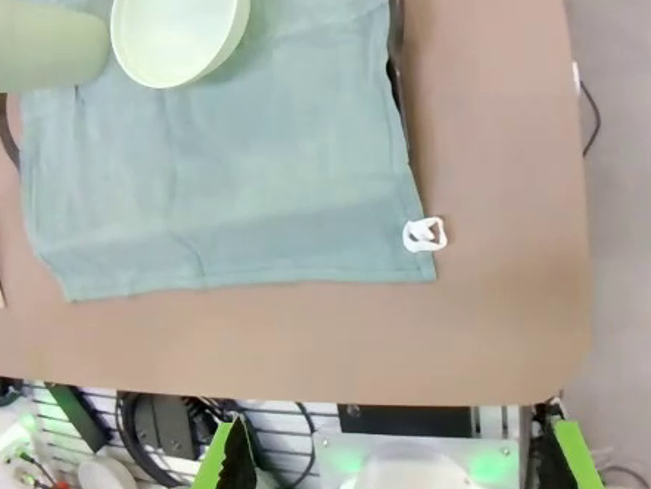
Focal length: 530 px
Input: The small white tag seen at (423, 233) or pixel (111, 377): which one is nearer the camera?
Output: small white tag seen at (423, 233)
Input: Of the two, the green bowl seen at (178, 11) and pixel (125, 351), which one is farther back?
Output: pixel (125, 351)
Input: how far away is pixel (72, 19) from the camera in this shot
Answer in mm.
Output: 395
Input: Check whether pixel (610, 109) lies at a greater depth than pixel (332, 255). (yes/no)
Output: Yes
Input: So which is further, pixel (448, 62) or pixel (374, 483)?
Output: pixel (374, 483)
